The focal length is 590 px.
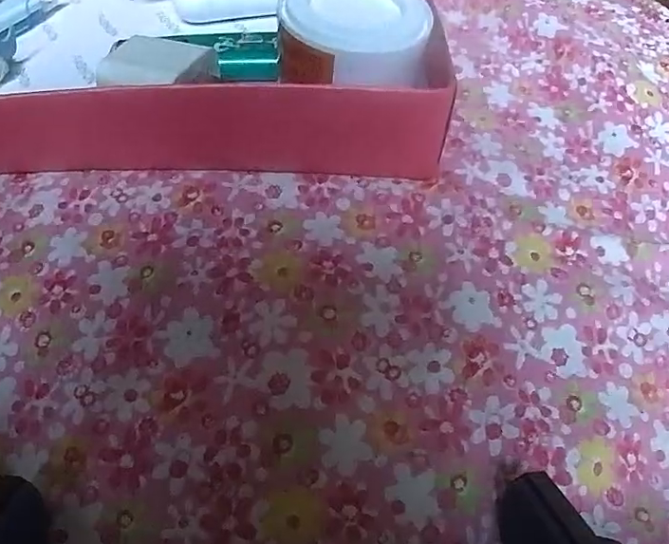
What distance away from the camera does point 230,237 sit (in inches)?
5.92

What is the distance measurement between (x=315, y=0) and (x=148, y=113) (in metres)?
0.054

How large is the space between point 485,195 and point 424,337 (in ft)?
0.177

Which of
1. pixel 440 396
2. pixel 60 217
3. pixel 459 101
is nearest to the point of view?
pixel 440 396

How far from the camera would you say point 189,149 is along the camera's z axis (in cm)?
15.6

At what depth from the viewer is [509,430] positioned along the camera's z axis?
0.122 meters

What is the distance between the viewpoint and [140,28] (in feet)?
0.703

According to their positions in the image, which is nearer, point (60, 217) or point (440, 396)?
point (440, 396)

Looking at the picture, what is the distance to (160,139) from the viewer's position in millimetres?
152

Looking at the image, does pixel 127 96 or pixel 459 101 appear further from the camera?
pixel 459 101

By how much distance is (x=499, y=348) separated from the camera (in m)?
0.135

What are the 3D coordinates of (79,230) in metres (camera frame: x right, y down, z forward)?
(-0.069, -0.012, 0.147)

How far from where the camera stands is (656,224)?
16.3 centimetres

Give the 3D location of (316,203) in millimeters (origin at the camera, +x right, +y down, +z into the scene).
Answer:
(-5, -19, 160)

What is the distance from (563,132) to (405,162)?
6.8 centimetres

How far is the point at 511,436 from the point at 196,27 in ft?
0.619

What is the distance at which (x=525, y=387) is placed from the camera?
0.129 m

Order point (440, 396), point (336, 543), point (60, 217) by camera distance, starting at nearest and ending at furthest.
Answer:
point (336, 543) → point (440, 396) → point (60, 217)

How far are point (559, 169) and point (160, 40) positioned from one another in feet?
0.429

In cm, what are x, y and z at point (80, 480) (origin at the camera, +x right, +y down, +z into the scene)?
(-5.2, 4.3, 10.7)

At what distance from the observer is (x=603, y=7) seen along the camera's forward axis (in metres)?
0.227

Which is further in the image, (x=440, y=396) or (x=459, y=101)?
(x=459, y=101)

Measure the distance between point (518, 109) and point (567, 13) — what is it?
0.068 meters
